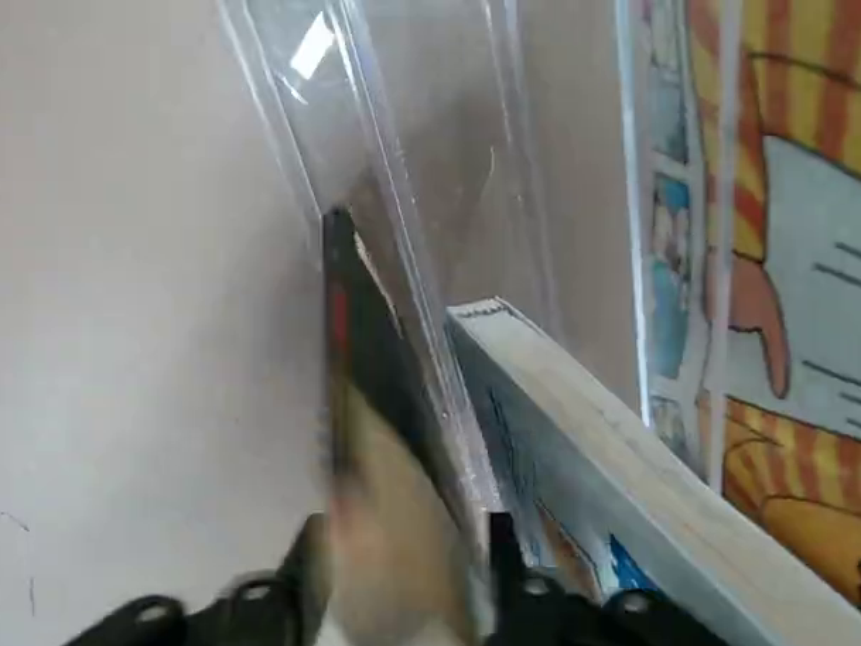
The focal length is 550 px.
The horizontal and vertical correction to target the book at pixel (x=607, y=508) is 5 cm to the right and 2 cm up.
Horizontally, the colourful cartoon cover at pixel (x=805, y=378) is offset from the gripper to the right.
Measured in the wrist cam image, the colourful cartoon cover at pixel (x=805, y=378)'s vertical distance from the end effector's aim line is 6 cm up.
